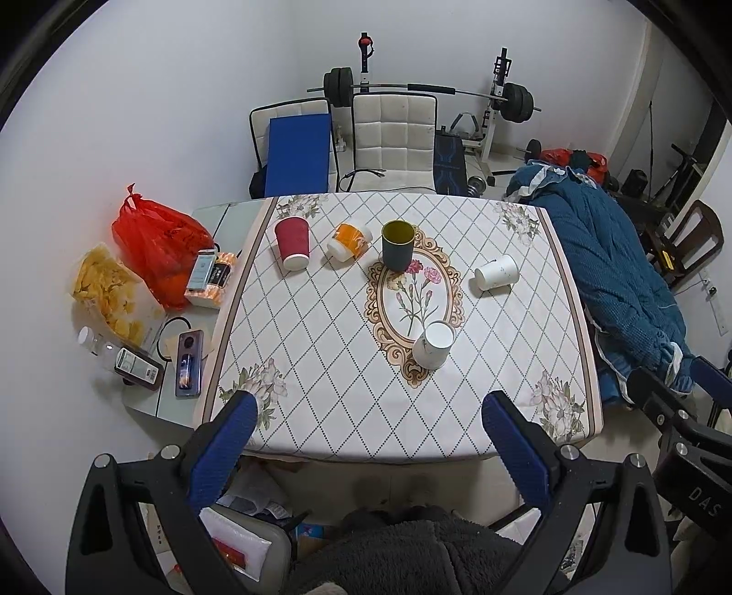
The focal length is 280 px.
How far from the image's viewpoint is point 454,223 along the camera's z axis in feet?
2.279

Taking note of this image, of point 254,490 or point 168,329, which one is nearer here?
point 168,329

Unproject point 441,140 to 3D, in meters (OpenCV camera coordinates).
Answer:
(0.567, -1.283, 1.815)

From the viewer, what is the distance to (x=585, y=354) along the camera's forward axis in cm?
50.1

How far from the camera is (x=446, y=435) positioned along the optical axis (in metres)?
0.456

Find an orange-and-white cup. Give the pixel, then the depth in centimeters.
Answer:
[348,240], 59.9 centimeters

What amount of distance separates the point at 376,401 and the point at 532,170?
5.799ft

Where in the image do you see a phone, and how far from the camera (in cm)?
[189,364], 52.7 cm

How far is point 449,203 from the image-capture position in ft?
2.398

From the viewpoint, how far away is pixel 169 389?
1.693 ft

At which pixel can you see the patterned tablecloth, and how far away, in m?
(338, 375), 0.522 m

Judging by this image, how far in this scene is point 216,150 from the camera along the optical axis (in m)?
0.861

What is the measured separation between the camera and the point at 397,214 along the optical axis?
0.714m

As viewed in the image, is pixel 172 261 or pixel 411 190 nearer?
pixel 172 261

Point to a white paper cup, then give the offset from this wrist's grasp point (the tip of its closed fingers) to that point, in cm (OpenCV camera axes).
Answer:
(496, 273), offset (27.5, -11.1, 42.1)

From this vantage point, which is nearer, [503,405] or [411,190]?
[503,405]

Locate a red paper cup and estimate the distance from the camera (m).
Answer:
(292,242), 0.607 m

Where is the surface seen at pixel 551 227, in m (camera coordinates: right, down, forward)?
(0.550, -0.245, 0.688)

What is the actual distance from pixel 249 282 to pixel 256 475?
30.61 inches

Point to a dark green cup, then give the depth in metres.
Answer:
[398, 244], 0.538 metres

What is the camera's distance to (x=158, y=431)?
0.598 meters

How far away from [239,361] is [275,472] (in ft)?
2.531

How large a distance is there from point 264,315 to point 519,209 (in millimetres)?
762
